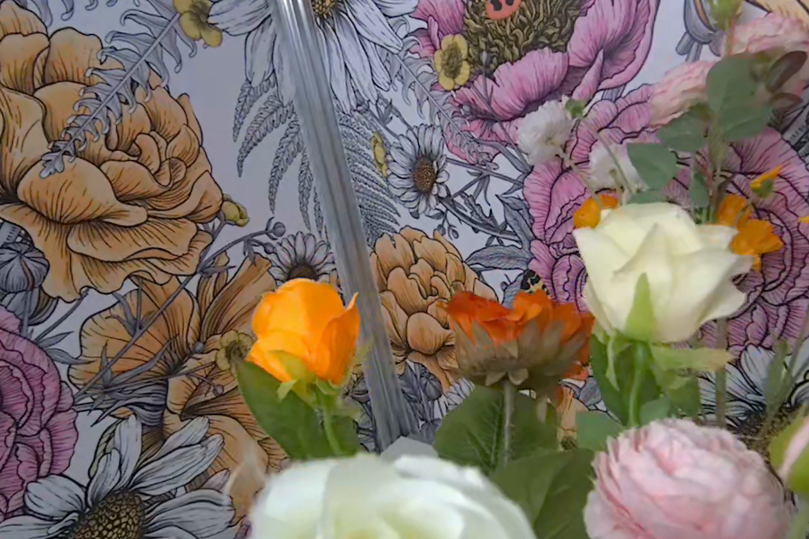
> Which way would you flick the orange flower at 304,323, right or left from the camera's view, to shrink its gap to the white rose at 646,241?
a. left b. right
b. right
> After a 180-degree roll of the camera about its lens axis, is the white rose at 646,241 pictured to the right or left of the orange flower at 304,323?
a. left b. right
a. left
